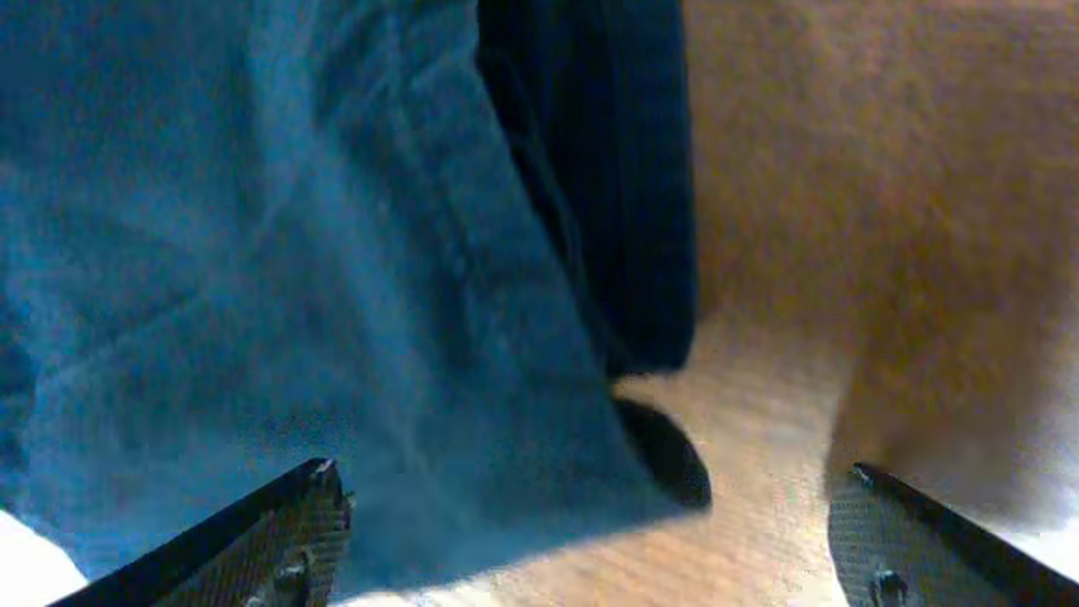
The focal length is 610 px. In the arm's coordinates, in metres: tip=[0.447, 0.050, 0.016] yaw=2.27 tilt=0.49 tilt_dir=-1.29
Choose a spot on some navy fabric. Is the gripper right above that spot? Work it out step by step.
Navy fabric: at (286, 299)
Where the gripper would land: (611, 463)
Gap right in the image ≈ -0.075 m
Gap up in the image ≈ 0.019 m
Image right, in the arm's axes = (cos(yaw), sin(yaw)) = (cos(2.27), sin(2.27)) = (-0.644, 0.765)
Image up, in the arm's axes = (-sin(yaw), cos(yaw)) = (-0.765, -0.644)
Move = gap right × image right + gap up × image up = -0.075 × (-0.644, 0.765) + 0.019 × (-0.765, -0.644) = (0.034, -0.070) m
Goal = tip + move = (0.447, 0.050) + (0.034, -0.070) = (0.481, -0.020) m
Distance to move = √(0.034² + (-0.070)²) = 0.078 m
Lined up (within 0.02 m)? 0.078 ≥ 0.02, so no
